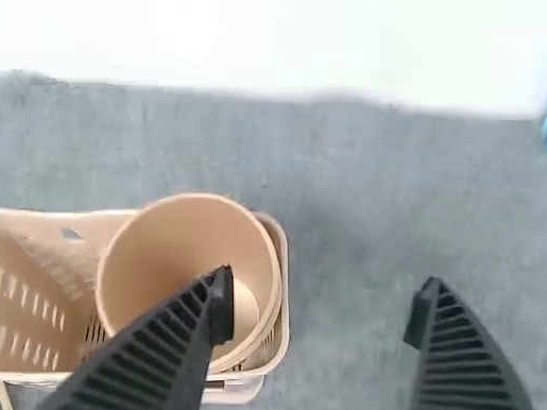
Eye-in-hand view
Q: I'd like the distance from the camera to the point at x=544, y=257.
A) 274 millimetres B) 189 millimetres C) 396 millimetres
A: C
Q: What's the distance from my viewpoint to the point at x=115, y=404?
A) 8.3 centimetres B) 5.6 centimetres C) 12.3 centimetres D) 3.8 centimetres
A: A
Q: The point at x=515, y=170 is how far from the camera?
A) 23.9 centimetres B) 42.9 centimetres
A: B
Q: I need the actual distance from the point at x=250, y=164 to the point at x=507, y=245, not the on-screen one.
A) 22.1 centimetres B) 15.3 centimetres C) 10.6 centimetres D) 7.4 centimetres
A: A
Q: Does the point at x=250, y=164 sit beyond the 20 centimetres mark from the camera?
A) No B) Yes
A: B
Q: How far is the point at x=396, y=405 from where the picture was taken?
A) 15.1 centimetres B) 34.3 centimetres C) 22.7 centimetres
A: B
